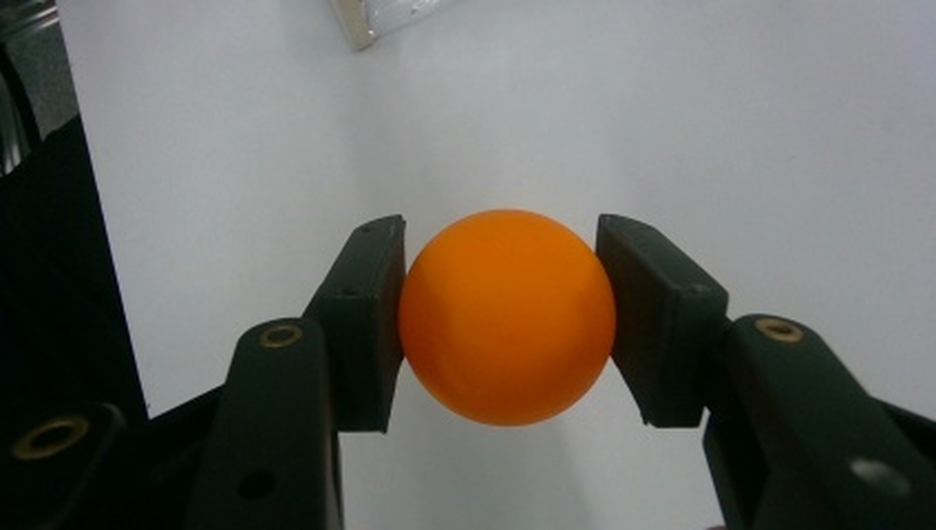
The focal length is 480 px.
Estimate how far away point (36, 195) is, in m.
0.392
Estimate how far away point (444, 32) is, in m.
0.240
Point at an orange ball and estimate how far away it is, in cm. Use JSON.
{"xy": [506, 312], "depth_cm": 8.8}
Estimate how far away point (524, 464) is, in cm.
21.1
